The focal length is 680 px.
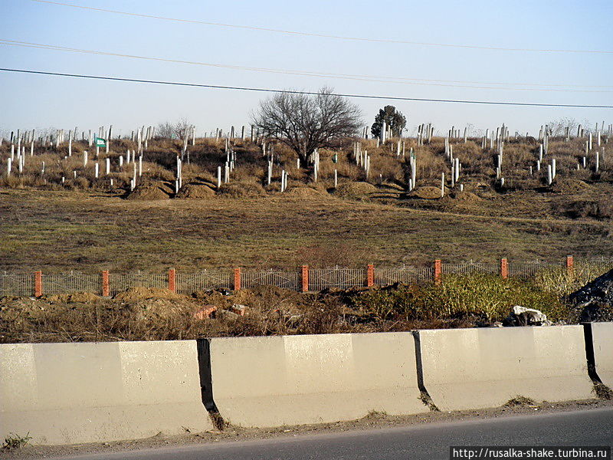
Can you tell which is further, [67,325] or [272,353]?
[67,325]

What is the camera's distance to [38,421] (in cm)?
632

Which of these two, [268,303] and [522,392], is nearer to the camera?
[522,392]

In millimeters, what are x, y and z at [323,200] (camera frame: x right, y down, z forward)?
(1458, -2495, 57625)

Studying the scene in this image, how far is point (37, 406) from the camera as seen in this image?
6.35m

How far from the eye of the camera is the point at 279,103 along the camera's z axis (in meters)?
72.6

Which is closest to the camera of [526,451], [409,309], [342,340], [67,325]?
[526,451]

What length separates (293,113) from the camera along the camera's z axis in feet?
235

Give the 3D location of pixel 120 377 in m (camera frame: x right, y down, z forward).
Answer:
(-1.80, 1.43, 6.60)

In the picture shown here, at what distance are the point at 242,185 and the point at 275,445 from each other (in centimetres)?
5548

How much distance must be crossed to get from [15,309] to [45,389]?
9252mm

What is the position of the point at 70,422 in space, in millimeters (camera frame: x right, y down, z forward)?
(-2220, 1810, 6398)

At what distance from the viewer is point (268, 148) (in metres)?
78.2

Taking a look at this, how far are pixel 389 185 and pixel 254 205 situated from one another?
15345 mm

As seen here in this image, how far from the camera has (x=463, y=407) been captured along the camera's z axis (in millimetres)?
7660

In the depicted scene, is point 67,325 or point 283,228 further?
point 283,228

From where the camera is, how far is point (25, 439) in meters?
6.19

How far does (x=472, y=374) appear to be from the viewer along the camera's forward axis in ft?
25.7

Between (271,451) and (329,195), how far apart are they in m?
54.7

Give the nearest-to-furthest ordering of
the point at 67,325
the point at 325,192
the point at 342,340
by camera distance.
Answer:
1. the point at 342,340
2. the point at 67,325
3. the point at 325,192

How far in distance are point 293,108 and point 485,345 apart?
6553 cm

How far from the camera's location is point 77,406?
6.46 metres

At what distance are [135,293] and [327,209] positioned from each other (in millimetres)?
30208
